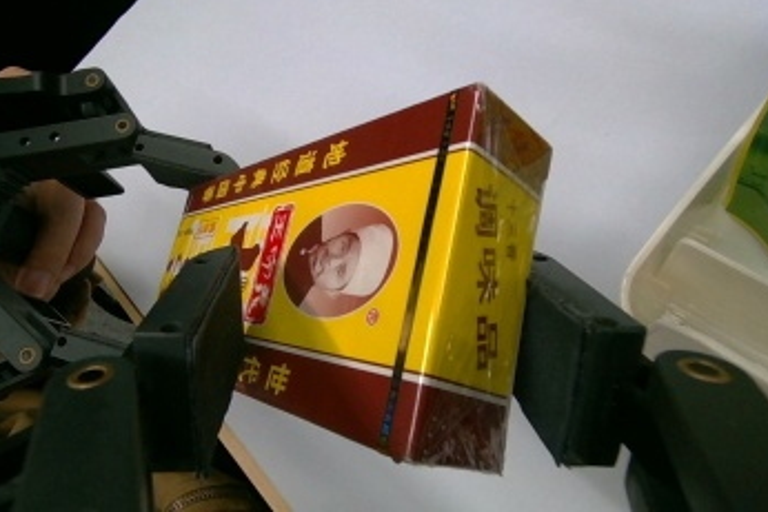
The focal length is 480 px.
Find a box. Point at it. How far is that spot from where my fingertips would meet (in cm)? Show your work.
Where the fingertips would meet: pixel (363, 274), depth ≈ 11.2 cm
Box: pixel (393, 207), depth ≈ 8.6 cm
Forward = object depth - fingertip depth = 8.6 - 11.2 = -2.6 cm
Right of the fingertips ≈ 0.3 cm
Down from the fingertips ≈ -1.3 cm
Total distance = √(forward² + right² + down²) = √((-2.6)² + 0.3² + (-1.3)²) = 2.9 cm
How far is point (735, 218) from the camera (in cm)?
20.1
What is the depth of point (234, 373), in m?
0.093
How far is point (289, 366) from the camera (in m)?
0.096
